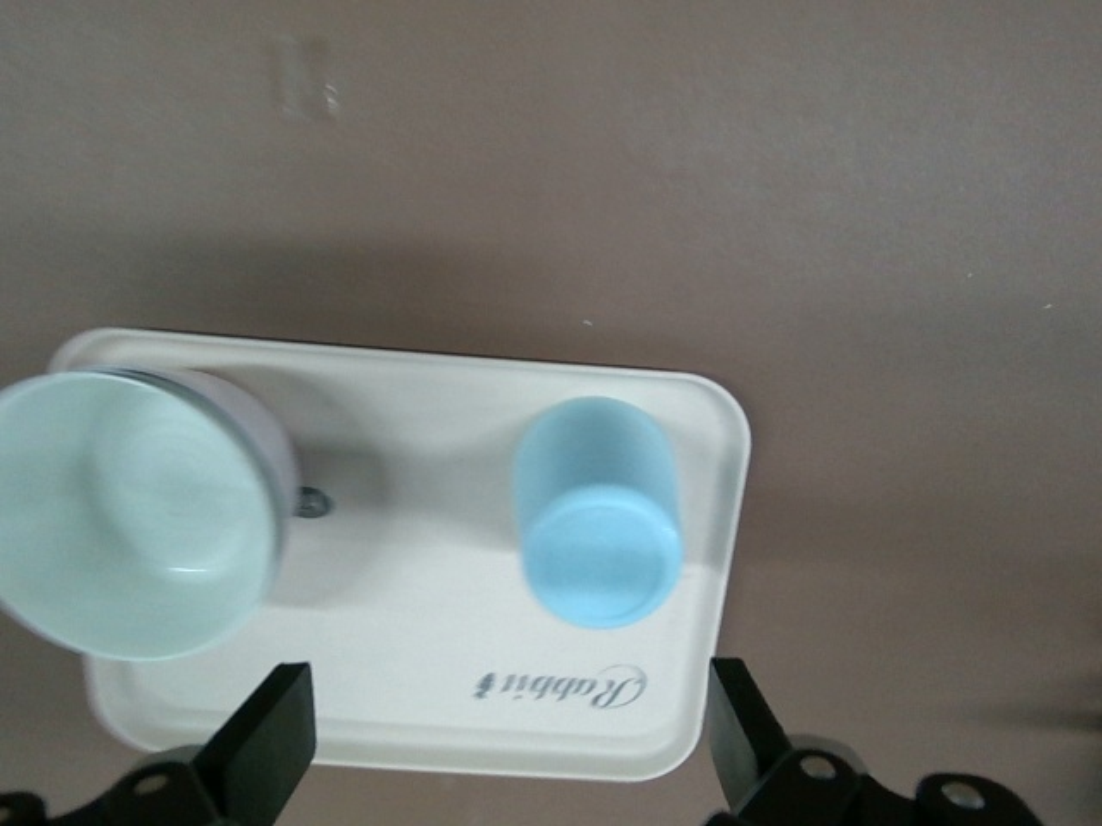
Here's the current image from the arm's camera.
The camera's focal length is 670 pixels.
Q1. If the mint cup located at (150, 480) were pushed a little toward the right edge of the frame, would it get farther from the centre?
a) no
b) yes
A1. a

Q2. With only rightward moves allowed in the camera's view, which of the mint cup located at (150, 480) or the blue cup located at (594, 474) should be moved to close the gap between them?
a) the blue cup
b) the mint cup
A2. b

